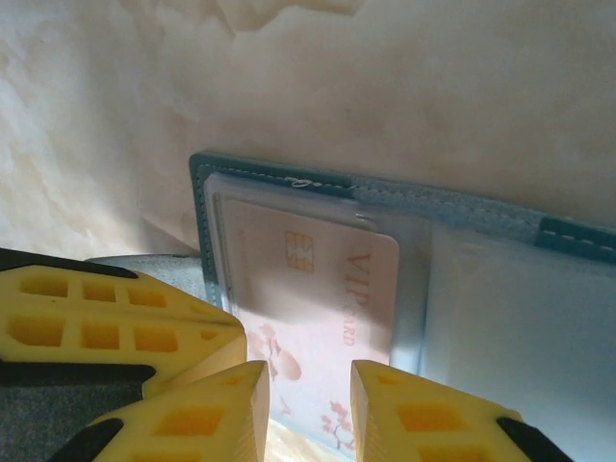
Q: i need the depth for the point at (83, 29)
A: 5.1 inches
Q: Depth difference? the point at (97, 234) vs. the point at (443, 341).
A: 3.6 inches
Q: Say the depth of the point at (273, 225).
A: 4.2 inches
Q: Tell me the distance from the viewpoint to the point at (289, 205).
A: 4.0 inches
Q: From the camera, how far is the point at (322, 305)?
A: 4.3 inches
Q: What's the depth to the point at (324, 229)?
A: 3.9 inches
